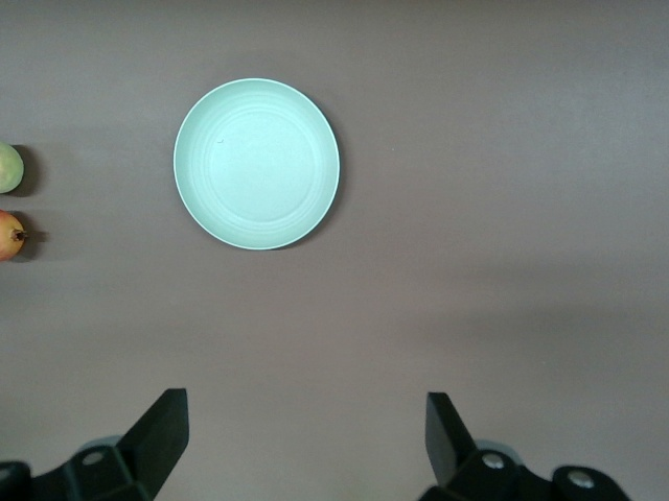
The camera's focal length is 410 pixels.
- the point at (292,276) camera range: 59 cm
- measured depth of the point at (16,76): 57 cm
- depth to the point at (214,211): 58 cm
- lens-to-point at (457,335) distance: 59 cm
- the point at (366,187) z distance from camera: 57 cm
- range to the point at (550,118): 53 cm
- depth reading for the point at (455,300): 58 cm
